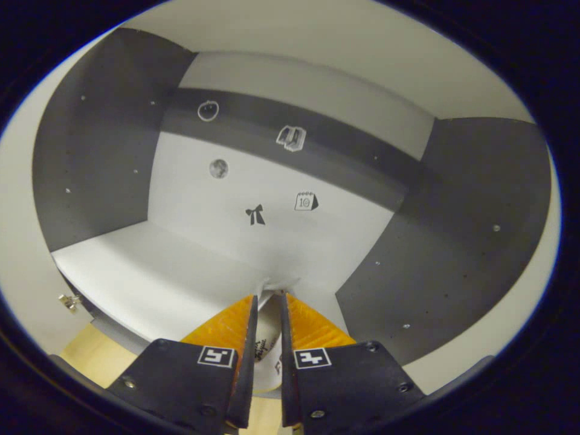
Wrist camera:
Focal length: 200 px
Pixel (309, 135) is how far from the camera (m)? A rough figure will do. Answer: Approx. 0.29 m
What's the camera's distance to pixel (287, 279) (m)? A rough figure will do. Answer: Approx. 0.40 m
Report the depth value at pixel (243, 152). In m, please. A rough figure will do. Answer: Approx. 0.32 m
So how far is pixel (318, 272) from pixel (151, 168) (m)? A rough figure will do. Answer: Approx. 0.45 m
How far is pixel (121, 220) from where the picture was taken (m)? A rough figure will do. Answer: Approx. 0.29 m
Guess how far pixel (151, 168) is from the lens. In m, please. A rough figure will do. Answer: Approx. 0.33 m
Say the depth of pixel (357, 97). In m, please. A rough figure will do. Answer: Approx. 0.26 m
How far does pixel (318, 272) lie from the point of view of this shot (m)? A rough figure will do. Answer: Approx. 0.39 m
